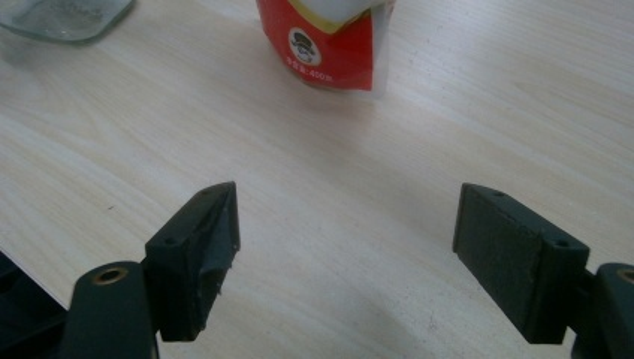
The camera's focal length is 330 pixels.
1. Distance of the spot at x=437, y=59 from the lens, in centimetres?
22.7 cm.
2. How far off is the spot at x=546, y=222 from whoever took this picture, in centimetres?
7.2 cm.
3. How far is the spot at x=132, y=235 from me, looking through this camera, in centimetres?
14.7 cm.
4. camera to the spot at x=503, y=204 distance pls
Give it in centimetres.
8.1 cm.
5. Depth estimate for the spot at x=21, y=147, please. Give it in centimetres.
17.0 cm.
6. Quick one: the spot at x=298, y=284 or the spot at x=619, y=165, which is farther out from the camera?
The spot at x=619, y=165.
